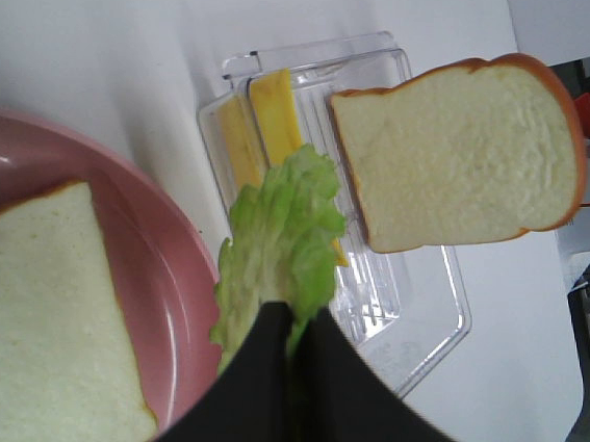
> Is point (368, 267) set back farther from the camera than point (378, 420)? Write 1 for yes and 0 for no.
1
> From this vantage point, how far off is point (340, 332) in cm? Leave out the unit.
10.1
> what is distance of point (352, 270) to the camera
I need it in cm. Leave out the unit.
35.0
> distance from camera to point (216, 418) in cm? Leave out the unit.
7.3
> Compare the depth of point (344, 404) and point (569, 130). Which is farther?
point (569, 130)
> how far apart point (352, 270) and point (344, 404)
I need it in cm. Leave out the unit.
27.4
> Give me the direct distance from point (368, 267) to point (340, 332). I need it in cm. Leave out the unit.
26.3
